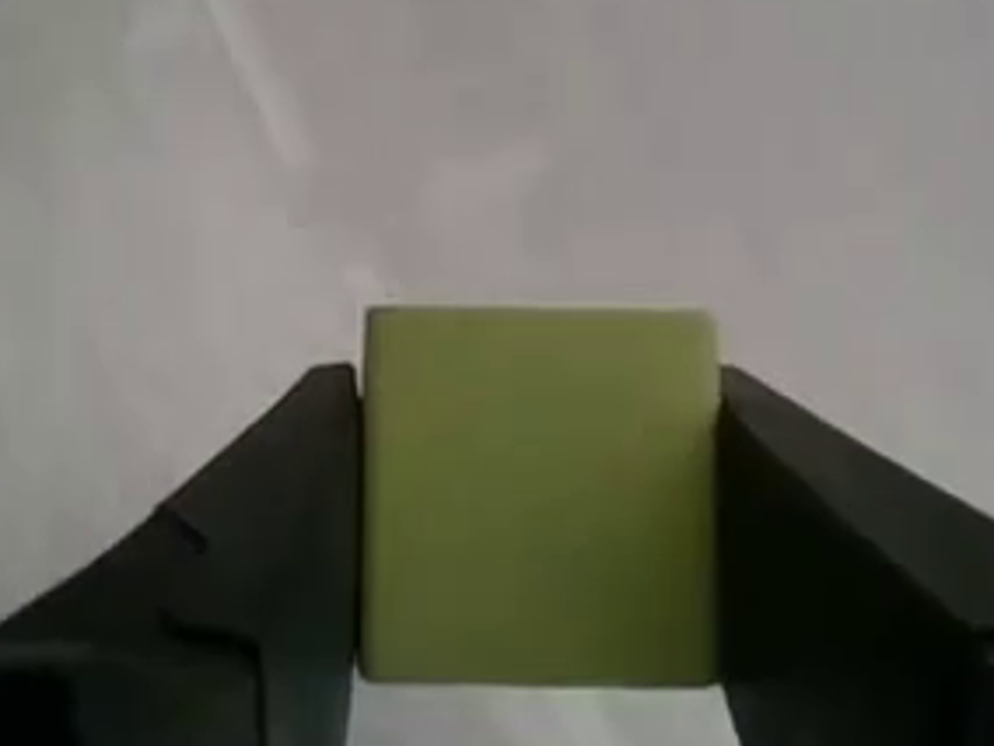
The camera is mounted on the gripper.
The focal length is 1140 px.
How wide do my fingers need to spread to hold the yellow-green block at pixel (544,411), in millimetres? about 28 millimetres
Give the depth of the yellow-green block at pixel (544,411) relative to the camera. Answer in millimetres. about 93 millimetres
